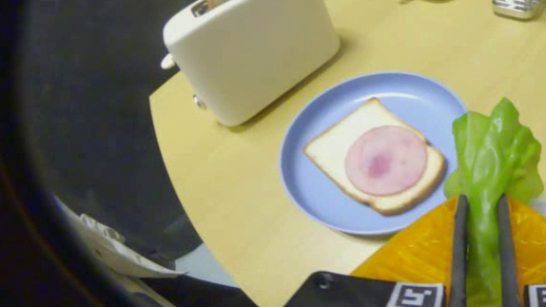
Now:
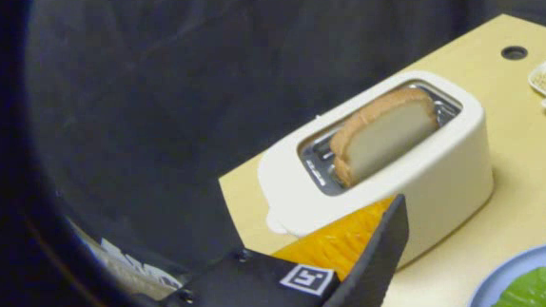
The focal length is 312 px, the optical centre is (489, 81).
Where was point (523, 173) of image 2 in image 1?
[370, 41]
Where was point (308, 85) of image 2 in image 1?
hidden
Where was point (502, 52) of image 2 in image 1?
out of view
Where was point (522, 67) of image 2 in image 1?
out of view
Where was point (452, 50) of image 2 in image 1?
out of view
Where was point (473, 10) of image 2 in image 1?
out of view
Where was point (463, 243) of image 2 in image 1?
[312, 93]
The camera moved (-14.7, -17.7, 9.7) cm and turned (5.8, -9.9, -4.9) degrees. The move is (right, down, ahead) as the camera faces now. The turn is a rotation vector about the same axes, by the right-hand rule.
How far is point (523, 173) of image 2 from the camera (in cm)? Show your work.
Same point in image 1: (370, 41)
Lens distortion: too large to triangulate
Estimated depth ≈ 40.8 cm
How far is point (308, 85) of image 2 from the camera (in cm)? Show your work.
Same point in image 1: hidden, so can't triangulate
Estimated depth ≈ 71.8 cm
